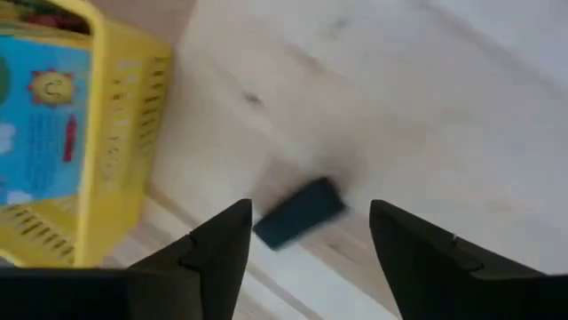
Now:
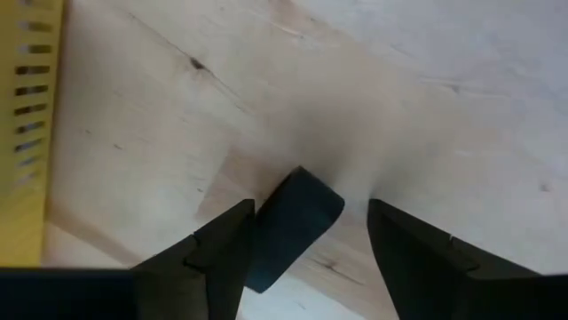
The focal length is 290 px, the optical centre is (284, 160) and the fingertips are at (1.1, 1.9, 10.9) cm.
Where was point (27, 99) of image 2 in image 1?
[148, 116]
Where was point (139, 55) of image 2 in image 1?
[218, 91]
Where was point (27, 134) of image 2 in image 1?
[144, 138]
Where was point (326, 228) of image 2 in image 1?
[334, 220]
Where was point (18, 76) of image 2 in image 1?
[145, 103]
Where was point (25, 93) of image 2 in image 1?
[147, 113]
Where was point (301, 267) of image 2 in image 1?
[311, 244]
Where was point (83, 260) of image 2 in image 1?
[166, 223]
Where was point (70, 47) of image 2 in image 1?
[174, 84]
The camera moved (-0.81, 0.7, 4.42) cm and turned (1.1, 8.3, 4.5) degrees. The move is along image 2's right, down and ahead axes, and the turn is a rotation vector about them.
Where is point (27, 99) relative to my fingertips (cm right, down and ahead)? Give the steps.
Match in image 1: (148, 116)
Lens distortion: small
With the camera's turn undone = (148, 116) rotated by (-1.1, -8.3, -4.5) degrees = (90, 132)
Parallax in x = 90 - 27 = 63 px
Pixels from centre = 90 - 284 = -194 px
Depth = (focal length * move right - pixels from centre * move ahead) / parallax = (290 * (-0.81) - (-194) * 4.42) / 63 = (-234.9 - (-857.48)) / 63 = 622.58 / 63 = 9.9 cm
Right of the camera = (x - centre x) * depth / focal length = (27 - 284) * 9.9 / 290 = -8.8 cm
Down from the camera = (y - centre y) * depth / focal length = (99 - 160) * 9.9 / 290 = -2.1 cm
From the fingertips = (right, down, depth) - fingertips = (-8.8, -2.1, 9.9) - (1.1, 1.9, 10.9) = (-9.9, -4.0, -1.0) cm
Would the fingertips close on that exact spot? no
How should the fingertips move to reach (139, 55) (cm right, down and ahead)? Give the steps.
Match in image 1: (218, 91)
Lens distortion: small
With the camera's turn undone = (218, 91) rotated by (-1.1, -8.3, -4.5) degrees = (167, 101)
Parallax in y = 101 - 55 = 46 px
Pixels from centre = 101 - 160 = -59 px
Depth = (focal length * move down - pixels from centre * move ahead) / parallax = (290 * 0.7 - (-59) * 4.42) / 46 = (203 - (-260.78)) / 46 = 463.78 / 46 = 10.1 cm
Right of the camera = (x - centre x) * depth / focal length = (139 - 284) * 10.1 / 290 = -5.0 cm
Down from the camera = (y - centre y) * depth / focal length = (55 - 160) * 10.1 / 290 = -3.7 cm
From the fingertips = (right, down, depth) - fingertips = (-5.0, -3.7, 10.1) - (1.1, 1.9, 10.9) = (-6.1, -5.6, -0.8) cm
Would the fingertips close on that exact spot? no
